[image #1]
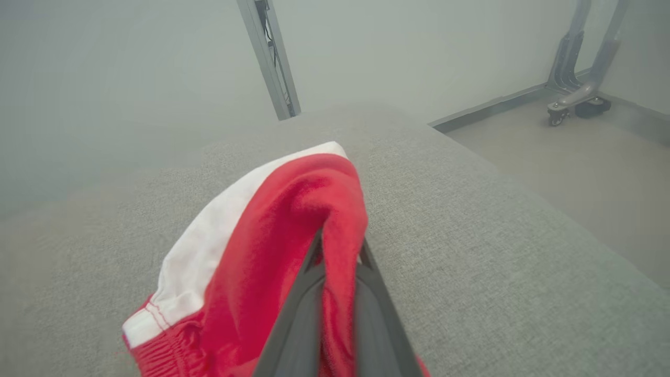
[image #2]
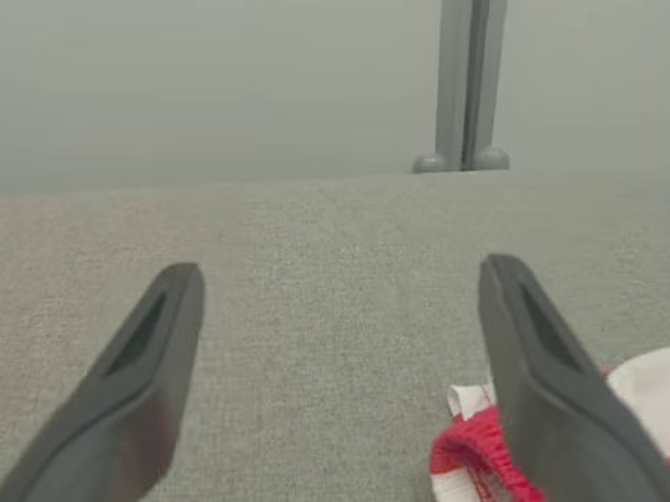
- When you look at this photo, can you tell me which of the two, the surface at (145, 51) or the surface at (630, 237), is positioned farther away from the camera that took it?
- the surface at (145, 51)
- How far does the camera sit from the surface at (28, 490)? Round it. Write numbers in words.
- seven centimetres
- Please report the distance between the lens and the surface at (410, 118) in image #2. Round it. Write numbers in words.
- seventy-one centimetres
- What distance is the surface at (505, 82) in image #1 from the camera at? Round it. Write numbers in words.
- eighty-eight centimetres
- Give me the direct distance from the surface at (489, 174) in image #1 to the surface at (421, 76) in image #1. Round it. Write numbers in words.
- sixty-two centimetres
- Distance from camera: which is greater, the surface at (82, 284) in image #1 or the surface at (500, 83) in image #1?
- the surface at (500, 83) in image #1
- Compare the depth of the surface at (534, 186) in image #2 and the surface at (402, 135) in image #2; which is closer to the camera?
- the surface at (534, 186) in image #2
